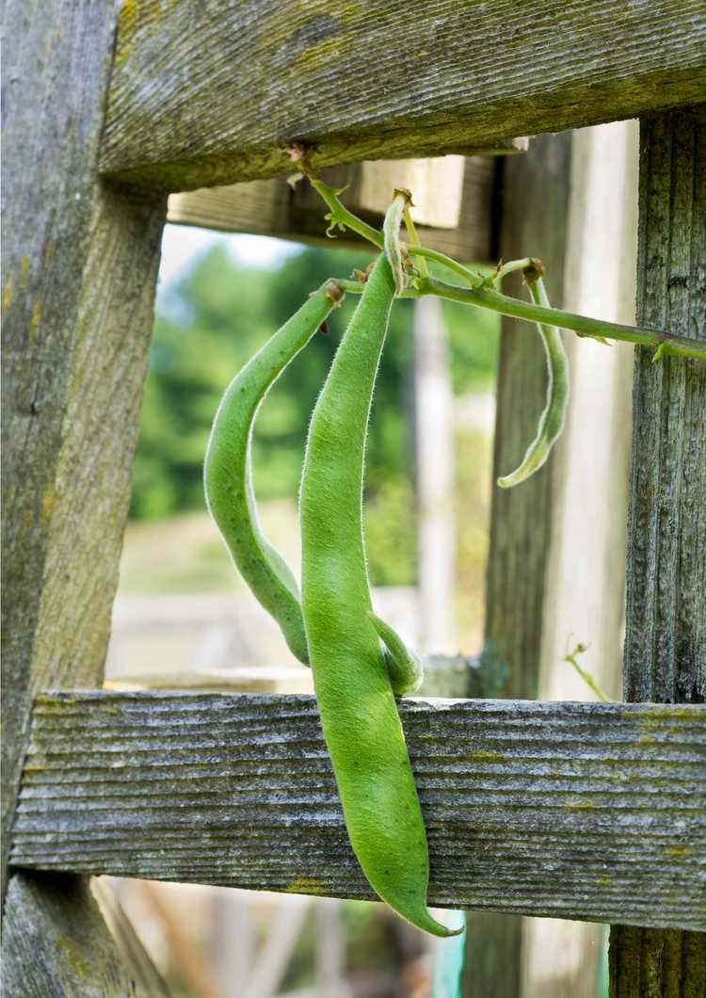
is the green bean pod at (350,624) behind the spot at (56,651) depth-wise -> No
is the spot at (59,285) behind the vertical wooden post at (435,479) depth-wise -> No
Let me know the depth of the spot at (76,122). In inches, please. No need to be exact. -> Around 21 in.
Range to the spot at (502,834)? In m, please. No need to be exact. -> Its depth is about 0.45 m.
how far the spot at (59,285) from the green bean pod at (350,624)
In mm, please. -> 159 mm
